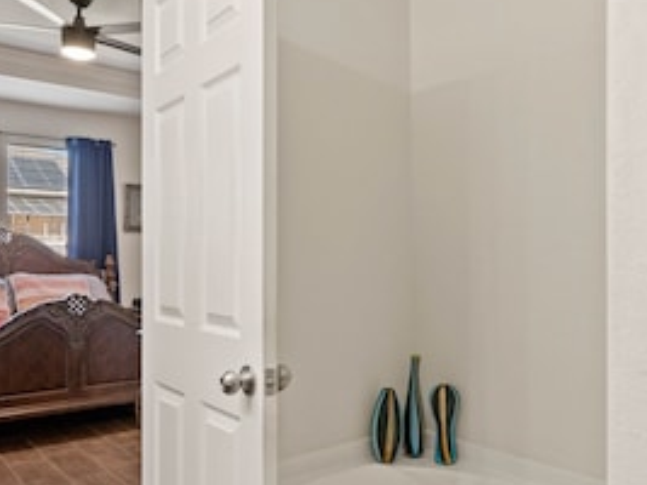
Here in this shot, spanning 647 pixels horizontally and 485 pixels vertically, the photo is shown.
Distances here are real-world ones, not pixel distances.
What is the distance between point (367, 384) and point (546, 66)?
1.30 meters

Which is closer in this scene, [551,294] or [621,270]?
[621,270]

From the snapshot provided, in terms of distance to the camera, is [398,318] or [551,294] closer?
[551,294]

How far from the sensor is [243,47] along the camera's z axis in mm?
1451

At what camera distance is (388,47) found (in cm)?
247

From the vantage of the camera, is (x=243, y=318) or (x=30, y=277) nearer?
(x=243, y=318)

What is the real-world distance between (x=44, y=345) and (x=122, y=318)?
53 cm

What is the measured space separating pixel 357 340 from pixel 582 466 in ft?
2.89

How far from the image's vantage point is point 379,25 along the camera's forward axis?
8.02ft

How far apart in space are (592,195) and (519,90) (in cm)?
47

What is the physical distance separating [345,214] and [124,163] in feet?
15.8

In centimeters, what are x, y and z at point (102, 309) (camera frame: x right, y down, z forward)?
(-154, 47, 456)

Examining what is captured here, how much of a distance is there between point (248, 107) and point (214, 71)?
23cm

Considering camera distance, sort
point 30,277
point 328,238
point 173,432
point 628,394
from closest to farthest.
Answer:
point 628,394 < point 173,432 < point 328,238 < point 30,277

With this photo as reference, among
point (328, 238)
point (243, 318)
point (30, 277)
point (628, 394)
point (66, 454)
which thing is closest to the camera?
point (628, 394)

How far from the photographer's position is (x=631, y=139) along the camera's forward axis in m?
0.75

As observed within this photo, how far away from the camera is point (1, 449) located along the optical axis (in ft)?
13.4

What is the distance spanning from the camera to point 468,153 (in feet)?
7.47

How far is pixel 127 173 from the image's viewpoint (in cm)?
659

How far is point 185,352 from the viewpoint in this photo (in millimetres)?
1746

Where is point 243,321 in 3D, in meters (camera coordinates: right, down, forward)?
(-0.18, 0.18, 1.44)

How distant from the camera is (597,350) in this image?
1.85m

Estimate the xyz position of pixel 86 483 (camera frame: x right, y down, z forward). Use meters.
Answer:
(-1.26, 1.30, 3.46)
